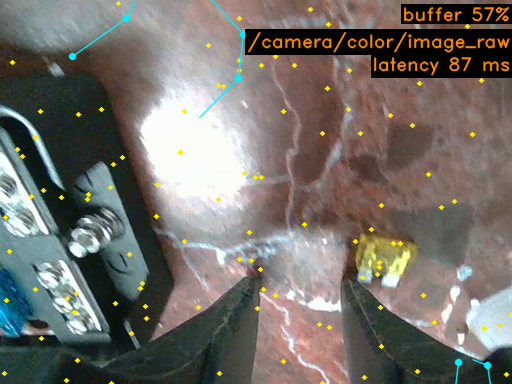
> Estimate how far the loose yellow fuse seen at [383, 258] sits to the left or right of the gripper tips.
right by 3.3 cm
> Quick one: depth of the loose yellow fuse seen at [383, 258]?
roughly 14.0 cm
